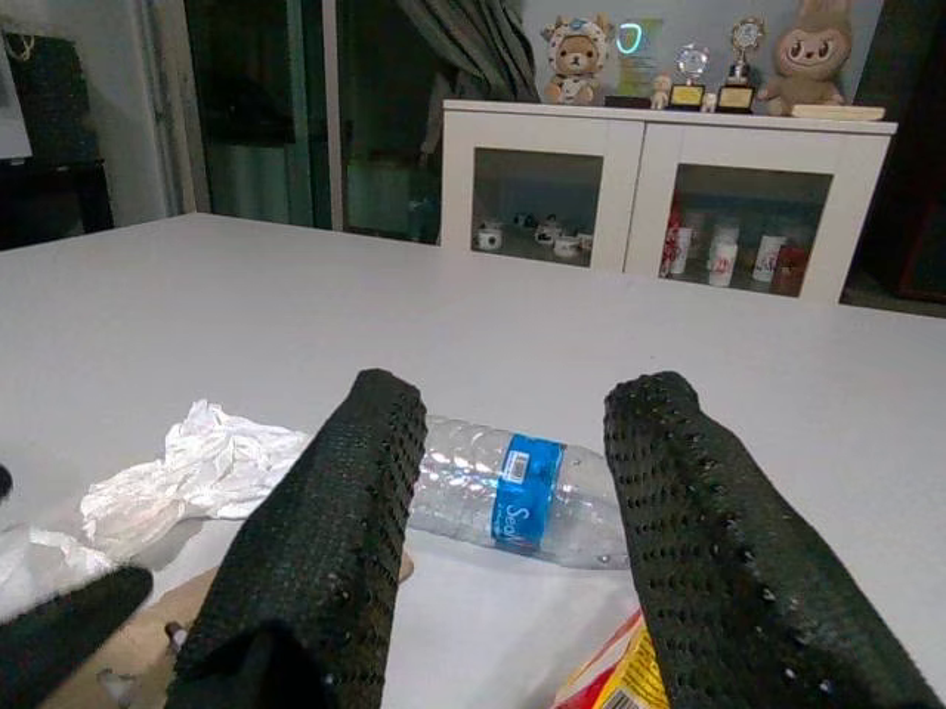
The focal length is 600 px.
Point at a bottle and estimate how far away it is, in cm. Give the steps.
Pixel: (497, 488)
Endpoints: (514, 552), (539, 439)
Apparent size = √((539 − 514)² + (552 − 439)²) = 116 px
True size ≈ 5.0 cm
Depth = focal length × true size / apparent size = 600 × 5.0 / 116 = 25.9 cm
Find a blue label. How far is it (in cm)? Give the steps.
Pixel: (534, 458)
Endpoints: (511, 545), (538, 439)
Apparent size = √((538 − 511)² + (545 − 439)²) = 109 px
True size ≈ 4.8 cm
Depth = focal length × true size / apparent size = 600 × 4.8 / 109 = 26.4 cm
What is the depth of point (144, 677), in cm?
19.1
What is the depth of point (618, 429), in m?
0.102
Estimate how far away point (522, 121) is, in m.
1.028
